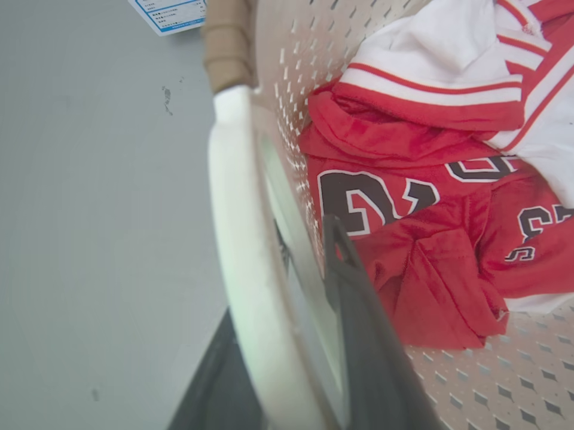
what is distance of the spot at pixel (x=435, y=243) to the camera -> Looks like 194 mm.
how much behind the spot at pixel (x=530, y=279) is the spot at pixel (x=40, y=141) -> 252 mm, approximately.
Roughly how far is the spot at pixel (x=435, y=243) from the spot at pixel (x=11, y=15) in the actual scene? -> My estimate is 689 mm.
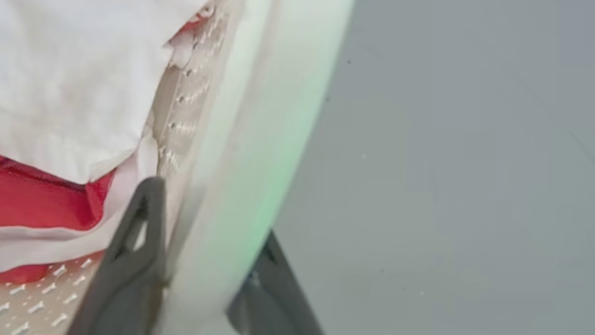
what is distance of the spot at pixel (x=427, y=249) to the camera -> Looks like 269 mm.
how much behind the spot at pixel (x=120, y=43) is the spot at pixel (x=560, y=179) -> 101 mm, approximately.
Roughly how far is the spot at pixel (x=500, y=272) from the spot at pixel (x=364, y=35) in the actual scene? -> My estimate is 143 mm.
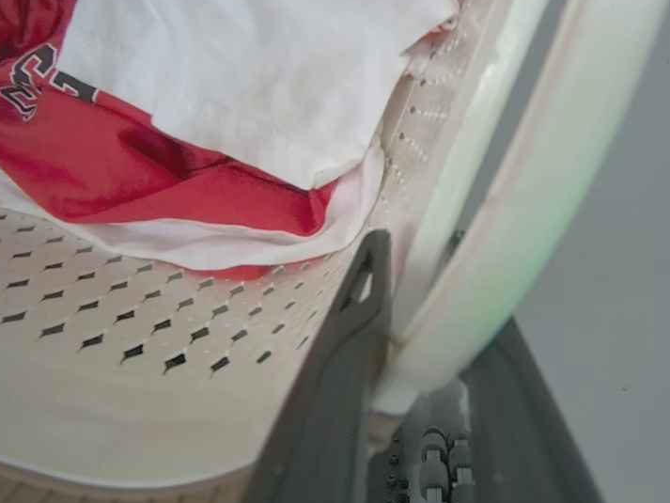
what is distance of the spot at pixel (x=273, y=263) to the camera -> Looks like 208 mm.
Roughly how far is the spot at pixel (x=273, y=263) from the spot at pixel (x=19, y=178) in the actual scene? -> My estimate is 115 mm.
